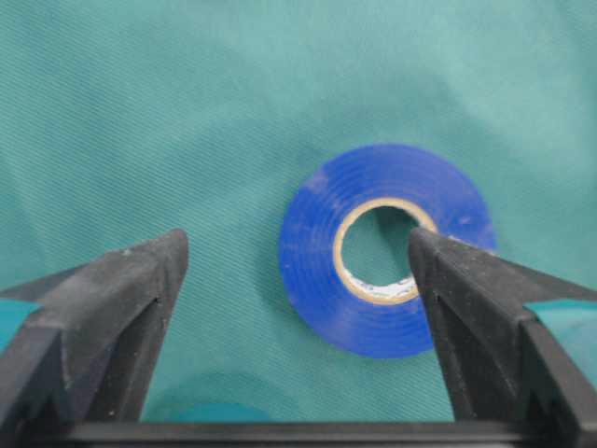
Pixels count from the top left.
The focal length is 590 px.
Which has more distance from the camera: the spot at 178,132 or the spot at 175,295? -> spot at 178,132
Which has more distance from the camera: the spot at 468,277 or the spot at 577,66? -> spot at 577,66
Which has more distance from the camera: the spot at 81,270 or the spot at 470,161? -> spot at 470,161
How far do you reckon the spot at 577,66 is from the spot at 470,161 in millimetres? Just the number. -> 52
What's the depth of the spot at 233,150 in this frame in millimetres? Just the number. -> 224
